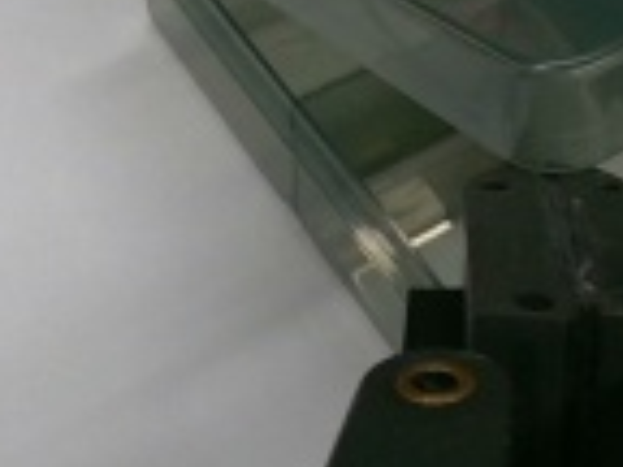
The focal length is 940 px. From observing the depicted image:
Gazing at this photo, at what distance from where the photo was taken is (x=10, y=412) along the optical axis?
0.176m

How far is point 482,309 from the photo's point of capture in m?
0.083

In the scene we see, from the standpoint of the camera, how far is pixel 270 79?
0.161 meters

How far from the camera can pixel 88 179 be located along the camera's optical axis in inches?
7.89

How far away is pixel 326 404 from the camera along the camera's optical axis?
177 mm

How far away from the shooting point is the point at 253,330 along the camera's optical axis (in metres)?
0.184

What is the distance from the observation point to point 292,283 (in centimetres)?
18.9

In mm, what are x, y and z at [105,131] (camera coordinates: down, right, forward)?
(-21, -41, 206)

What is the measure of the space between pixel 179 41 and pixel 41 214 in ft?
0.151

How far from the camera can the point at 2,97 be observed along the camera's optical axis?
210 mm

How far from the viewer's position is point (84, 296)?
7.38 inches

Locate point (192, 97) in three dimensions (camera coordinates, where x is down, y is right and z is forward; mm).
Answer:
(-29, -24, 211)

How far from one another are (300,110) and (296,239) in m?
0.043

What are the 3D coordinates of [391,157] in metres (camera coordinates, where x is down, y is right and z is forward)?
(-0.016, 0.018, 0.199)
